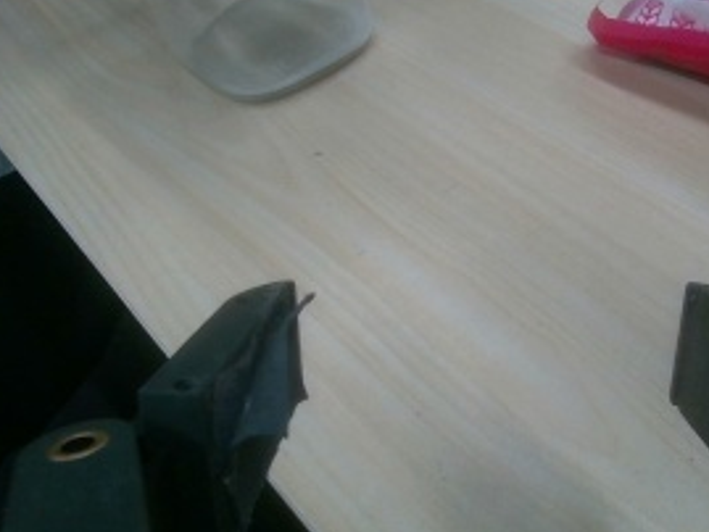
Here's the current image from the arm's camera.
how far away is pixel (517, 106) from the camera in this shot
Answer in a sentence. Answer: From where the picture was taken, pixel (517, 106) is about 20.7 cm away.
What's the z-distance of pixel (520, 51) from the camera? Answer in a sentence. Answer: Seen from the camera, pixel (520, 51) lies at a depth of 22.6 cm.
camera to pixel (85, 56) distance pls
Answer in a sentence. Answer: The z-distance from the camera to pixel (85, 56) is 26.4 cm.
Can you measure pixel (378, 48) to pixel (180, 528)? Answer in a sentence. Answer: The Euclidean distance from pixel (378, 48) to pixel (180, 528) measures 21.1 cm.
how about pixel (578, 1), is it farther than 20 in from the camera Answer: no
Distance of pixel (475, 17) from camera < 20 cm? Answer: no
